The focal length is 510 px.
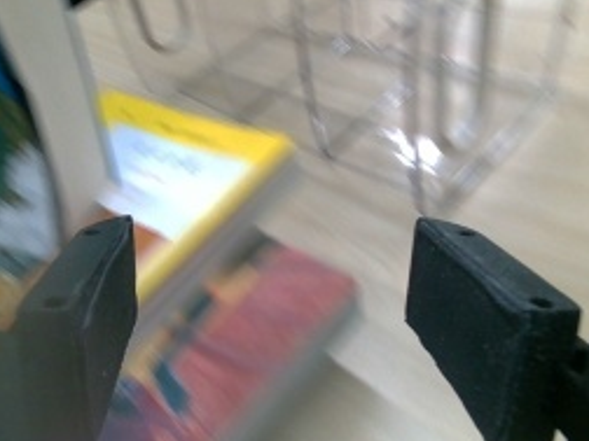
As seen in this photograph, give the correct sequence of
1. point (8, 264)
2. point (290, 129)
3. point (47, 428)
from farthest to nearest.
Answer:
1. point (290, 129)
2. point (8, 264)
3. point (47, 428)

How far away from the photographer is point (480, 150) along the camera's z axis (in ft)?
0.98

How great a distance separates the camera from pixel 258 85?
1.277 feet

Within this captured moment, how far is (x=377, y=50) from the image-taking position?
0.39 metres

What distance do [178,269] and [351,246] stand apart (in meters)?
0.11

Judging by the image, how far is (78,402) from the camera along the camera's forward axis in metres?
0.07

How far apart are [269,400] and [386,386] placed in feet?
0.20

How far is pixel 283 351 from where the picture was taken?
0.17 meters

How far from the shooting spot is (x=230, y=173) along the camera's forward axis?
19.6cm

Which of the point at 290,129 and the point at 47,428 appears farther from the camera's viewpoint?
the point at 290,129

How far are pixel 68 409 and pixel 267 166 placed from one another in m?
0.14

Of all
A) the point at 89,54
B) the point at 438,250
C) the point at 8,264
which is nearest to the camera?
the point at 438,250

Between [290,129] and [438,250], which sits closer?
[438,250]

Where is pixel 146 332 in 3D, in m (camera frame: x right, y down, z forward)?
(-0.054, 0.041, 0.180)

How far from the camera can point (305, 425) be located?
0.21 metres

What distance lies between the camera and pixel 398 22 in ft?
1.34

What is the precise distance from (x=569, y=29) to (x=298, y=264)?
0.915 feet

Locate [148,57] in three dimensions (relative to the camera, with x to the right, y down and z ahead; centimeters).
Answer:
(-13.6, -15.3, 46.0)

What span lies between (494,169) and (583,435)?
0.23 m

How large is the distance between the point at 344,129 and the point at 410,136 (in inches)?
1.62

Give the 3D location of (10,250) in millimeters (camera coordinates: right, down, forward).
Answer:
(-125, 13, 210)

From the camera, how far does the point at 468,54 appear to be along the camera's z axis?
0.36 meters

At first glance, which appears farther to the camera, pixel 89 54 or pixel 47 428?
pixel 89 54
